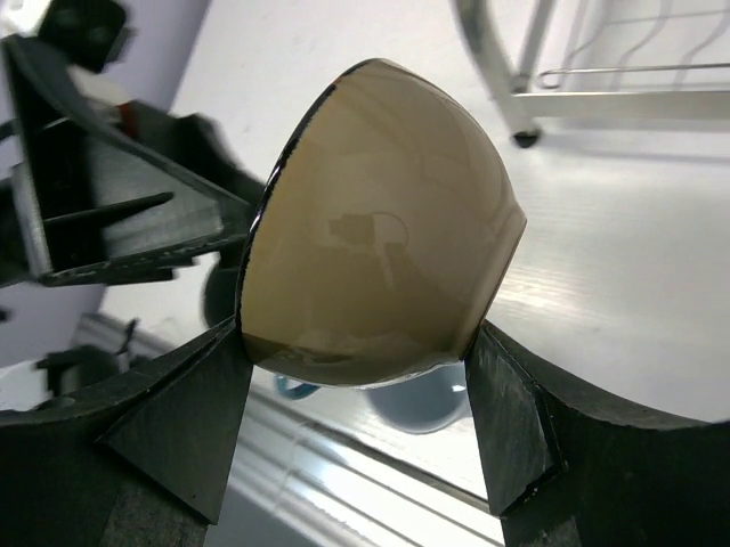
depth of the spot at 615,236
13.2 inches.

Is it the case that the spot at 614,180 lies farther from the camera than the spot at 176,125? Yes or no?
Yes.

Let me know the depth of the spot at 551,276.
13.9 inches.

